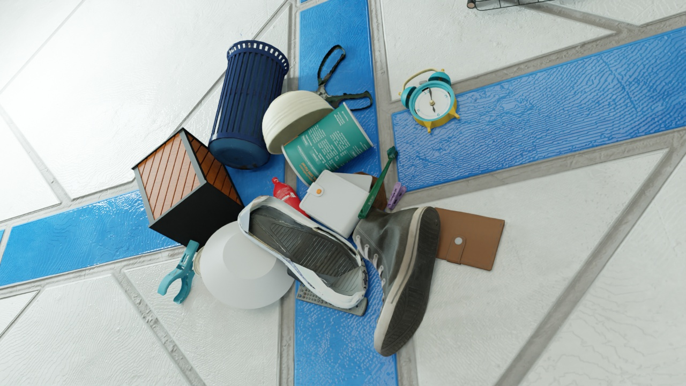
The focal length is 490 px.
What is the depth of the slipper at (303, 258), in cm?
85.4
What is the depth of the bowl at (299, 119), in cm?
95.8
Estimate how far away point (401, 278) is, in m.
0.727
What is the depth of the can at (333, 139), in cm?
93.3
